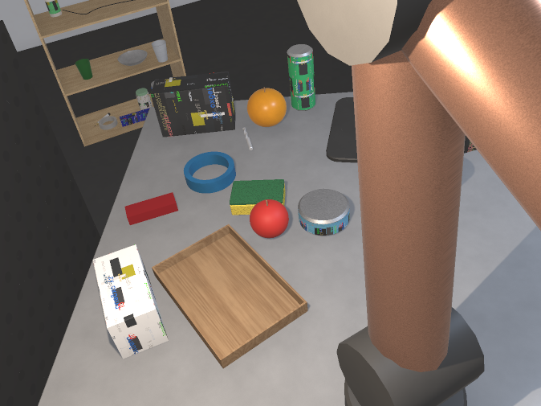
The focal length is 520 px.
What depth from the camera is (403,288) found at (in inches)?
17.85

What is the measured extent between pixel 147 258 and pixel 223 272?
0.138 meters

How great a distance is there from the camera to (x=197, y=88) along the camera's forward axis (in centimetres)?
104.5

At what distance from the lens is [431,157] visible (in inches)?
14.62

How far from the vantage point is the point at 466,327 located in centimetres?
54.9

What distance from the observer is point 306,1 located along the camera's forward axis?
346mm

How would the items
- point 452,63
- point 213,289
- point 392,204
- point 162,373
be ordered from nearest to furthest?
point 452,63 < point 392,204 < point 162,373 < point 213,289

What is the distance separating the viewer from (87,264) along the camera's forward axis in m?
1.449

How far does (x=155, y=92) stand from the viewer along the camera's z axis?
3.448 feet

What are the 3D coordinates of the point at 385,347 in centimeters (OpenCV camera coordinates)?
(11.3, 14.2, 51.7)

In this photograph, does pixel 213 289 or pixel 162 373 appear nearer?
pixel 162 373

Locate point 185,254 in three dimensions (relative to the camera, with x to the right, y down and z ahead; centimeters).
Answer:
(-13.8, 8.3, 84.2)

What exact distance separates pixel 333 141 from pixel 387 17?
29.41 inches

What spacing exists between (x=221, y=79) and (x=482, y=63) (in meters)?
0.831

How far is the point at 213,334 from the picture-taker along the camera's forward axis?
2.412ft

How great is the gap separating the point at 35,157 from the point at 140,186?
14.34 inches

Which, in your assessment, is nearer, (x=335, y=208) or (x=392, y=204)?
(x=392, y=204)
